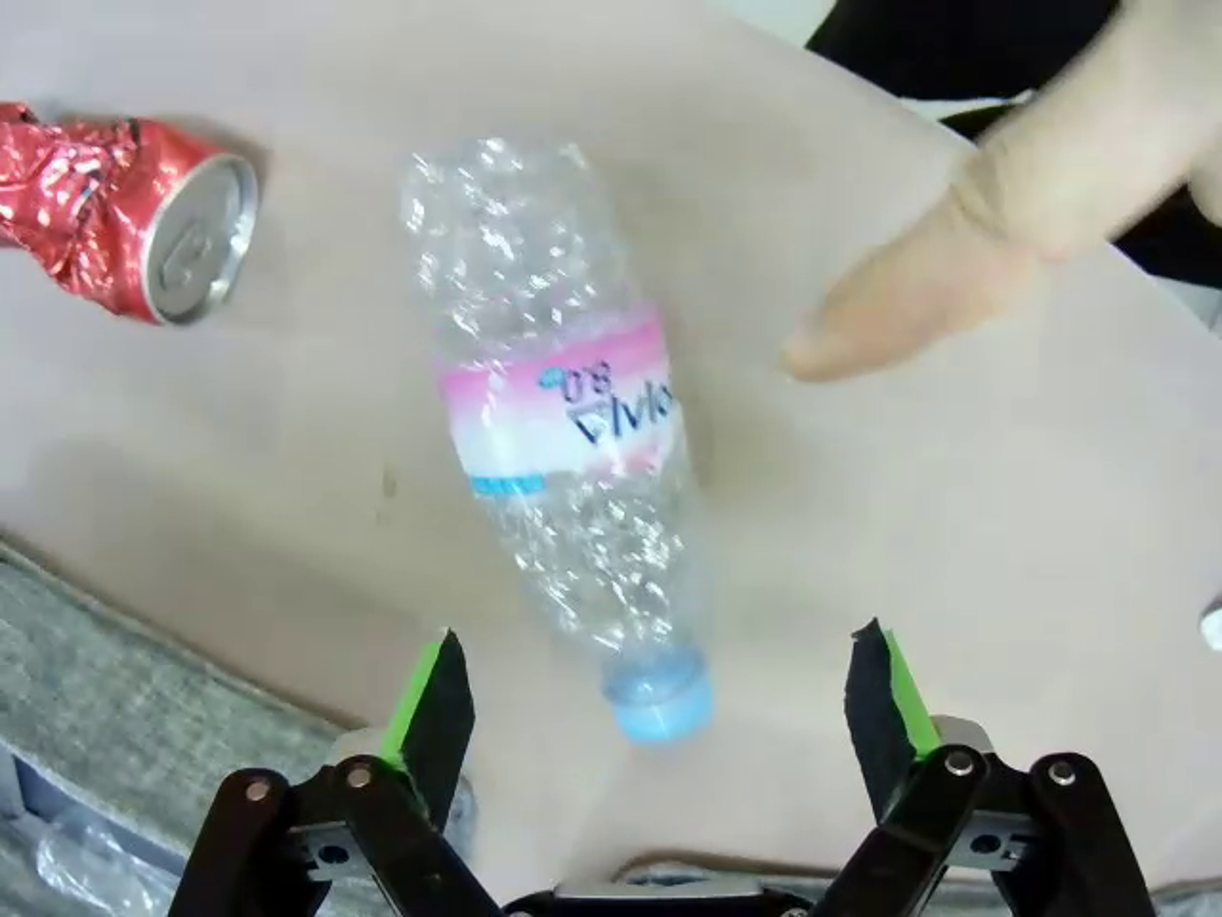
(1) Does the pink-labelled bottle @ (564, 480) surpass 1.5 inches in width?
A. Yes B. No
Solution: A. Yes
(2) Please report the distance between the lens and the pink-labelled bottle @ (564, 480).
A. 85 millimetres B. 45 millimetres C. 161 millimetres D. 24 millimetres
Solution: C. 161 millimetres
